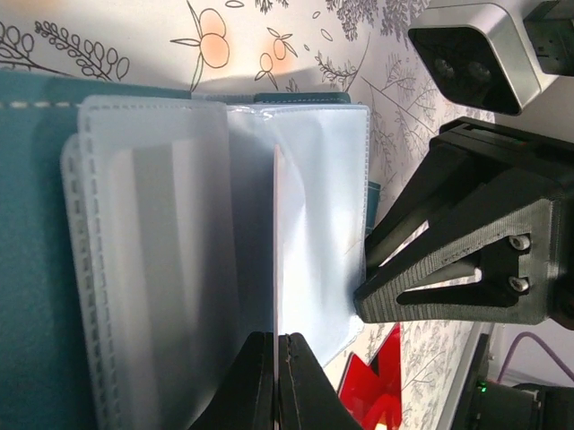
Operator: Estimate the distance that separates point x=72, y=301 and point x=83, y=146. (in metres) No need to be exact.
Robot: Estimated: 0.03 metres.
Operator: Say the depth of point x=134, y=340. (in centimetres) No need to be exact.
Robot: It's 8 centimetres away.
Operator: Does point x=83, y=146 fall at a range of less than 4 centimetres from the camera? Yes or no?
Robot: no
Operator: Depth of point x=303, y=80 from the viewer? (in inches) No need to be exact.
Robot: Estimated at 5 inches.
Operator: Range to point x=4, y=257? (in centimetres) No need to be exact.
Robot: Depth: 6 centimetres.
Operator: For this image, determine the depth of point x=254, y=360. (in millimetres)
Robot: That's 77 millimetres.
